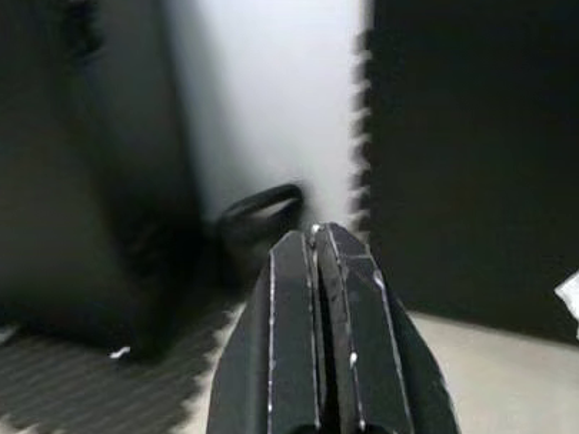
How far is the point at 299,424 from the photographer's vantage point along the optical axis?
0.067 meters

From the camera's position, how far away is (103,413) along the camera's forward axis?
1015 millimetres

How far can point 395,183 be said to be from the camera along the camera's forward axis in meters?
0.919

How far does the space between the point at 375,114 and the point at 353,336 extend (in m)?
0.813

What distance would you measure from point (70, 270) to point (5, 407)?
0.302m

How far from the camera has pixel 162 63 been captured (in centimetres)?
99.1

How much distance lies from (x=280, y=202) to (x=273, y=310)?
3.405ft

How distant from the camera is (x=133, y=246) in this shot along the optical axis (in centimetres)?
96.6

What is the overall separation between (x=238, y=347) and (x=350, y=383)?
0.057ft

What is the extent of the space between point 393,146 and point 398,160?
0.025 metres

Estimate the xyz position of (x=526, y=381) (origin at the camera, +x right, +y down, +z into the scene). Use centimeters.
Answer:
(38.9, 27.0, 99.1)

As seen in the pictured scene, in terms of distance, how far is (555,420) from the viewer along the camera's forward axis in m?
0.942

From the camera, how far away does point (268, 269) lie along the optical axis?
0.297 feet

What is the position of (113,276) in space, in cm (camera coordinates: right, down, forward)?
(-28.3, 9.5, 94.4)

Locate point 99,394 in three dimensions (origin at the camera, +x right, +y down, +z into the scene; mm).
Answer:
(-335, 313, 1043)

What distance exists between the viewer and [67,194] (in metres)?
0.862

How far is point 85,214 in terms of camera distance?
876 mm
